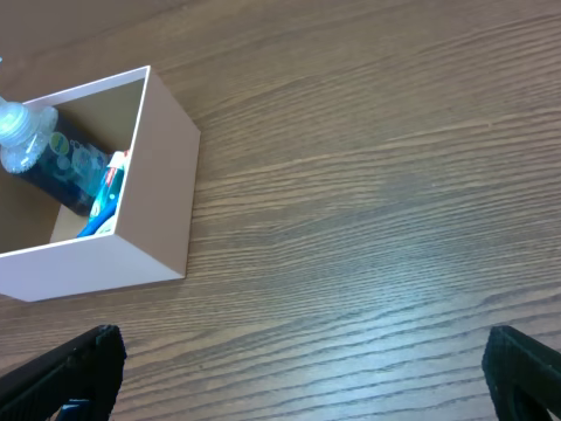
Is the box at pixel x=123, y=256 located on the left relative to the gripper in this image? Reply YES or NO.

YES

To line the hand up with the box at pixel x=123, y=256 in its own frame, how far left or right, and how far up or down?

left 14.5 cm / down 9.3 cm

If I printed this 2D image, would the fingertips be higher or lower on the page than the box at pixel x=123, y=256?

lower

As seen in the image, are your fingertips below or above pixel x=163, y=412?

above

